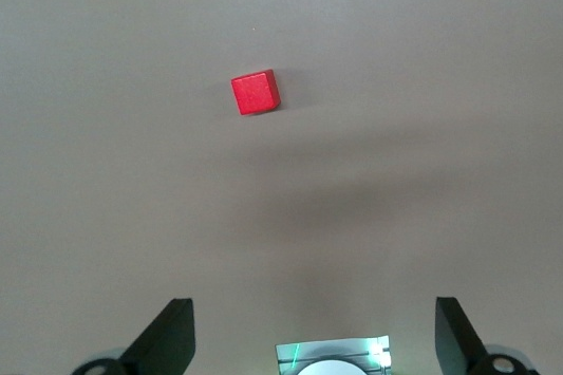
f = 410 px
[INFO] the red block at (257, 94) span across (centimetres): 5.7
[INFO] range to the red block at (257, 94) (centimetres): 54.2
